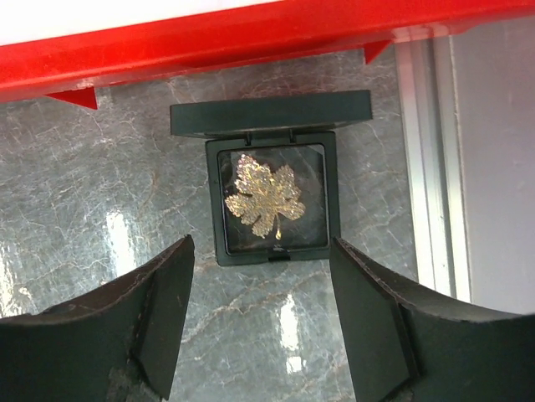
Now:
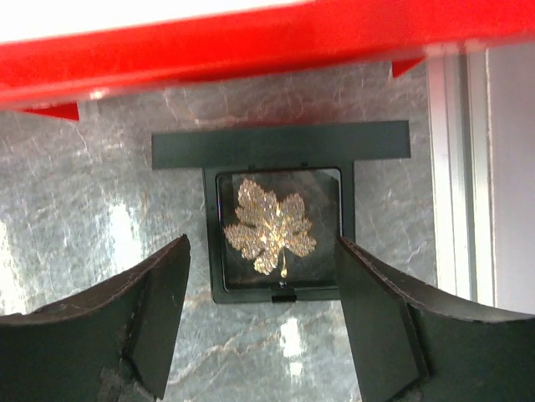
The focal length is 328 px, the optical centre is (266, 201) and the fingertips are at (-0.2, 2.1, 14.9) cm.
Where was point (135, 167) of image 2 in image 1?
[146, 150]
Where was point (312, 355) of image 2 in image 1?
[306, 311]
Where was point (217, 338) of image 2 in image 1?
[222, 300]
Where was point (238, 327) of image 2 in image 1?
[240, 288]
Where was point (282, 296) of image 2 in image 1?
[278, 257]
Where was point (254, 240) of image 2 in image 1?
[252, 208]
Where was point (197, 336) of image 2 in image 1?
[205, 298]
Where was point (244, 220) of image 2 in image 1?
[242, 191]
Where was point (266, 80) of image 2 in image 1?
[257, 70]
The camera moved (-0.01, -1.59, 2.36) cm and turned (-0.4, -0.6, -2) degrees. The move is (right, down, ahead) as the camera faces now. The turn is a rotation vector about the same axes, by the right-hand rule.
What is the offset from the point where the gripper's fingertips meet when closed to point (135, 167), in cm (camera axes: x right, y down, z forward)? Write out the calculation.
Match in image 1: (146, 150)
Lens distortion: small
Without the rotation = (146, 150) rotated by (0.4, 0.6, 2) degrees = (152, 144)
Parallax in y = 144 − 167 = -23 px
Pixels from centre = 144 − 201 = -57 px
Depth = (focal length × move down − pixels from centre × move ahead) ÷ parallax = (328 × (-1.59) − (-57) × 2.36) ÷ (-23) = (-521.52 − (-134.52)) ÷ (-23) = -387 ÷ (-23) = 16.8 cm
Right of the camera = (x − centre x) × depth ÷ focal length = (135 − 266) × 16.8 ÷ 328 = -6.7 cm
Down from the camera = (y − centre y) × depth ÷ focal length = (167 − 201) × 16.8 ÷ 328 = -1.7 cm
Offset = (right, down, depth) − fingertips = (-6.7, -1.7, 16.8) − (-0.2, 2.1, 14.9) = (-6.5, -3.8, 1.9) cm
Between the fingers? no
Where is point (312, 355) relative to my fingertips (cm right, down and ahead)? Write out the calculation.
Match in image 1: (306, 311)
Lens distortion: small
Without the rotation = (306, 311) rotated by (0.4, 0.6, 2) degrees = (306, 310)
Parallax in y = 310 − 355 = -45 px
Pixels from centre = 310 − 201 = 109 px
Depth = (focal length × move down − pixels from centre × move ahead) ÷ parallax = (328 × (-1.59) − 109 × 2.36) ÷ (-45) = (-521.52 − 257.24) ÷ (-45) = -778.76 ÷ (-45) = 17.3 cm
Right of the camera = (x − centre x) × depth ÷ focal length = (312 − 266) × 17.3 ÷ 328 = 2.4 cm
Down from the camera = (y − centre y) × depth ÷ focal length = (355 − 201) × 17.3 ÷ 328 = 8.1 cm
Offset = (right, down, depth) − fingertips = (2.4, 8.1, 17.3) − (-0.2, 2.1, 14.9) = (2.6, 6.0, 2.4) cm
Between the fingers? no
